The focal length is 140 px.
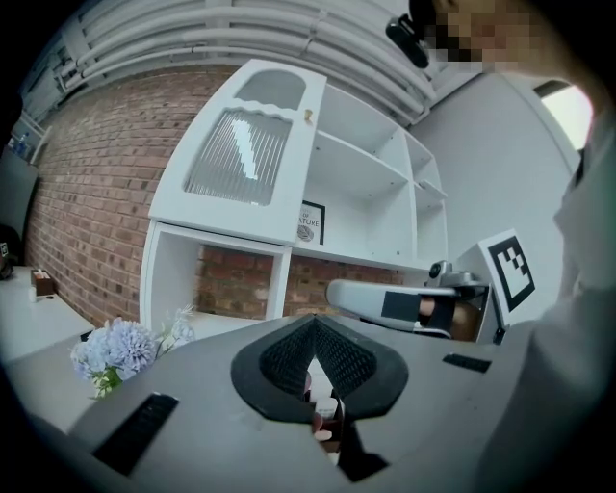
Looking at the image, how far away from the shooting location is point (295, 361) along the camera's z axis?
0.259ft

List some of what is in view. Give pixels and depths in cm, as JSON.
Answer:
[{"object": "small knob", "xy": [310, 116], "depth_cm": 30.6}]

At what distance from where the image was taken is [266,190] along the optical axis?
263 millimetres

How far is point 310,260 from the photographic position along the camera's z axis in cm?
61.0

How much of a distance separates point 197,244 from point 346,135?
78.9 cm

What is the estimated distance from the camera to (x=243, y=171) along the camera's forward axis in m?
0.26

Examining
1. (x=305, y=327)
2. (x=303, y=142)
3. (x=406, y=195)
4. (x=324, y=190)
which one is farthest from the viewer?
(x=324, y=190)

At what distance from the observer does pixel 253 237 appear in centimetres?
25.4

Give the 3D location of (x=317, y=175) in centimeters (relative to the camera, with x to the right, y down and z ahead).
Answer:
(2.7, -26.4, 53.1)

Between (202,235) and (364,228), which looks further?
(364,228)

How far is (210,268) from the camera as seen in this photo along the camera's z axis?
476mm

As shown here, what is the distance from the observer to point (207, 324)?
32.3 cm

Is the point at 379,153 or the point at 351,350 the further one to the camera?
the point at 379,153

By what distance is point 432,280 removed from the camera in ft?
0.41

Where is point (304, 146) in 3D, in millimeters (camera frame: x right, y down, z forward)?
(-13, -218, 291)

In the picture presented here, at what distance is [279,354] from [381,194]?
0.66 meters

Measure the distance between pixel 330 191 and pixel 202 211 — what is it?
49.7 cm

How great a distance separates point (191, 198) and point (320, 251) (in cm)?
27.8
